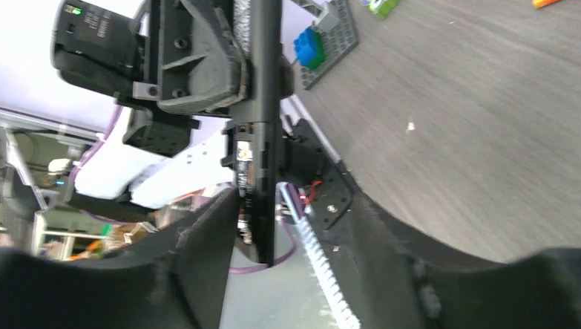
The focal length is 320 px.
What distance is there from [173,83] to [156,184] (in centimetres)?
31.3

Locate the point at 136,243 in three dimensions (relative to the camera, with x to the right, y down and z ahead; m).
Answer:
(-0.041, 0.021, 0.087)

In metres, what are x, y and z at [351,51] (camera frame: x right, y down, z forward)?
(0.096, -0.177, 0.498)

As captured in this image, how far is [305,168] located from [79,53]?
293 millimetres

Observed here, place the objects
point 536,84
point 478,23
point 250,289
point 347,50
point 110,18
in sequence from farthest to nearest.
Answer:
point 250,289, point 347,50, point 478,23, point 536,84, point 110,18

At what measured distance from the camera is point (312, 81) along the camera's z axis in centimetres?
55.3

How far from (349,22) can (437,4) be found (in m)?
0.151

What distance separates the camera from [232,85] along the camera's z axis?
12.9cm

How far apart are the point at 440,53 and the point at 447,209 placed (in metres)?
0.182

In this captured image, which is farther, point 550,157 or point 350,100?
point 350,100

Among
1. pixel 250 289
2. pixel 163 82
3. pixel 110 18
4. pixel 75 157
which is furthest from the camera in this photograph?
pixel 75 157

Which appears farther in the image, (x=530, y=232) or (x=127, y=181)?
(x=127, y=181)

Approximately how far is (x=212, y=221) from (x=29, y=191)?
0.618 metres

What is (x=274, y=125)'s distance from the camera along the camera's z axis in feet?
0.434

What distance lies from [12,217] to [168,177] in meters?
0.401

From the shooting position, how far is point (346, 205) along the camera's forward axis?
419mm

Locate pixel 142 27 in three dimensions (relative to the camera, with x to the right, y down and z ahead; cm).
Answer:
(-12.2, -11.4, 26.7)

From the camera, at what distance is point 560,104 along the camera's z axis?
0.257 metres

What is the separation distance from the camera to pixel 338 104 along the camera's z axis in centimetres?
49.3

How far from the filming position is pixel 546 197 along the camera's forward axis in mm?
251

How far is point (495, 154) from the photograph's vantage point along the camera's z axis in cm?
29.1

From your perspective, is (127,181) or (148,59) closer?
(148,59)

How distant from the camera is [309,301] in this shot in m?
0.441
